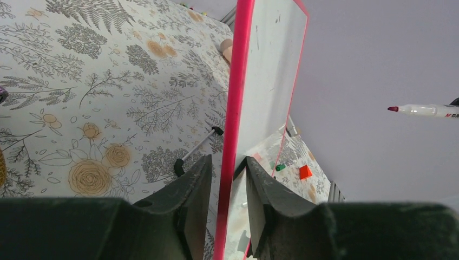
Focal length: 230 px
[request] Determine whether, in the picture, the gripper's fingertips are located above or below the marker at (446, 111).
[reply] below
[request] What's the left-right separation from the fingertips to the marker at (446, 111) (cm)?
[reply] 16.0 cm right
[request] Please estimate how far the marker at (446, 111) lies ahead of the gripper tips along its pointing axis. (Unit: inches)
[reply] 1.5 in
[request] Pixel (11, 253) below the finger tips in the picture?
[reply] yes
